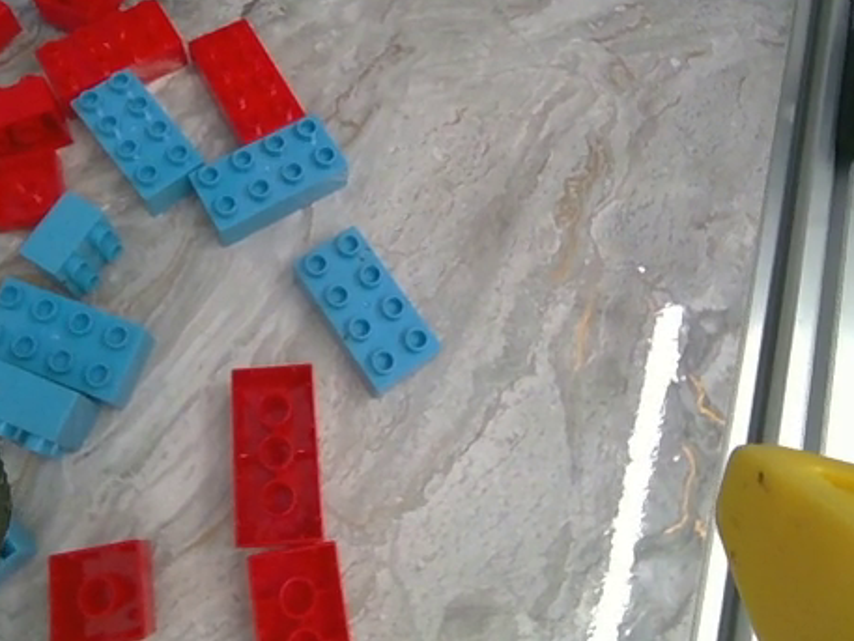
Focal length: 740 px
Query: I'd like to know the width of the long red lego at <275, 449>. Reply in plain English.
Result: About 32 mm across.
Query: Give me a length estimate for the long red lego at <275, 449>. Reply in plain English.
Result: Looks like 63 mm.
